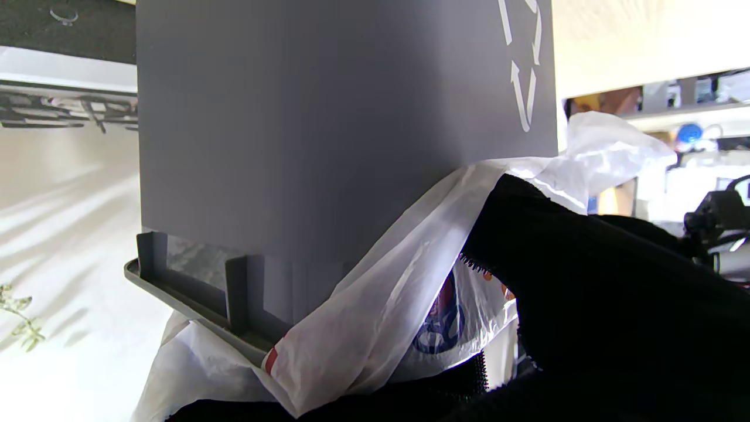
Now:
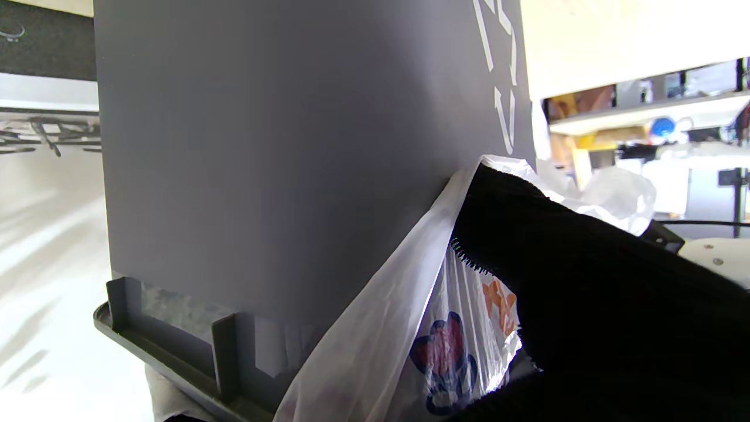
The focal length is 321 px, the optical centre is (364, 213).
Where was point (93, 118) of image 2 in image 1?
[134, 98]
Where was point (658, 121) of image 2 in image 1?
[686, 127]
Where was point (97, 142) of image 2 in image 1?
[136, 121]
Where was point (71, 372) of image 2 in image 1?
[107, 331]
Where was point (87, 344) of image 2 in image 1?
[122, 307]
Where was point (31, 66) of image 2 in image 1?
[82, 49]
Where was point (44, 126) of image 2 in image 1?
[92, 105]
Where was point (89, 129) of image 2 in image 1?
[131, 109]
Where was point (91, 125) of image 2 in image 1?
[133, 105]
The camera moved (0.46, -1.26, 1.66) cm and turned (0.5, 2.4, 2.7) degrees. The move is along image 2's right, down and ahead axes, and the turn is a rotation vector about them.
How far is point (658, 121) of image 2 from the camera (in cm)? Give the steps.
Match in image 1: (686, 127)
Lens distortion: small
With the camera's turn undone = (686, 127) rotated by (-0.5, -2.4, -2.7) degrees = (655, 119)
Parallax in x = 655 - 658 = -3 px, too small to triangulate
Depth ~ 156.9 cm
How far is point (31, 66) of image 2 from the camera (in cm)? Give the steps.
Match in image 1: (82, 49)
Lens distortion: too large to triangulate
Depth ~ 29.2 cm
